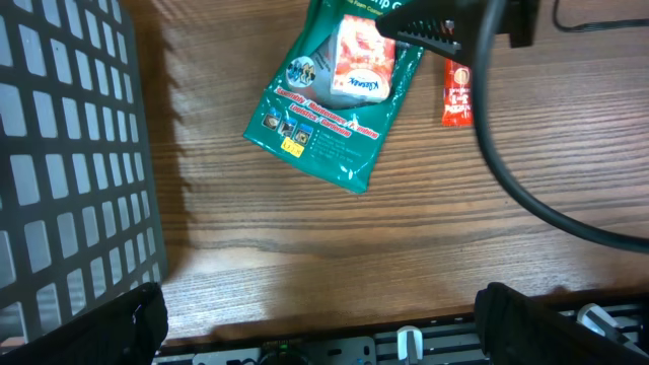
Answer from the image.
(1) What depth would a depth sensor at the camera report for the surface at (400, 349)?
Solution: ~13.8 inches.
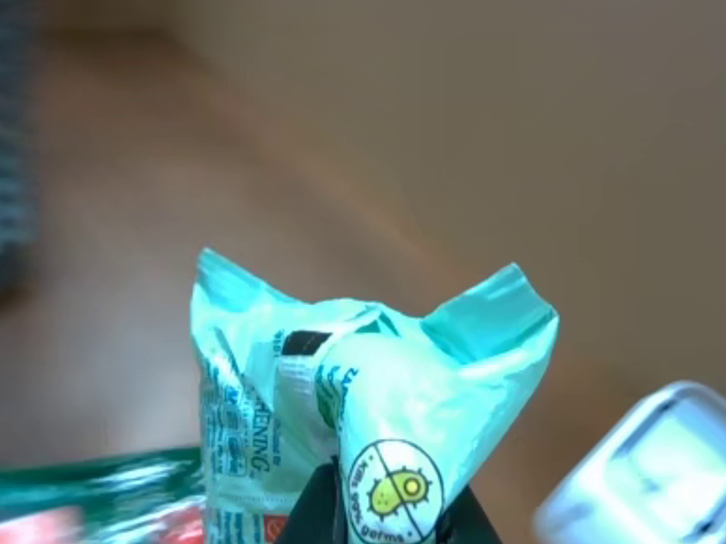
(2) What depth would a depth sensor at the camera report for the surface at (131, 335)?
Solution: ~18.6 inches.
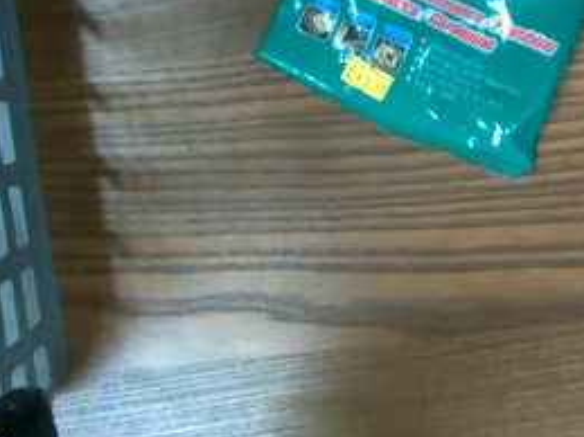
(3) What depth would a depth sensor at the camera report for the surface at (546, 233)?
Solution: ~13.8 inches.
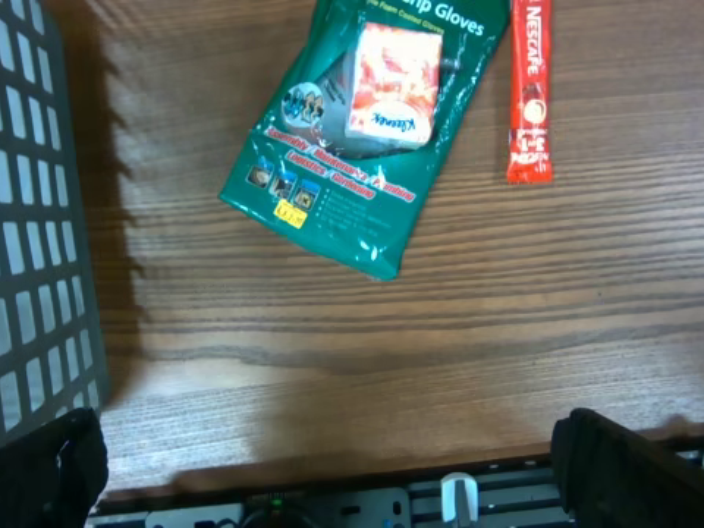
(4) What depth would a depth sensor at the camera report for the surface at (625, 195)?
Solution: ~14.4 inches.
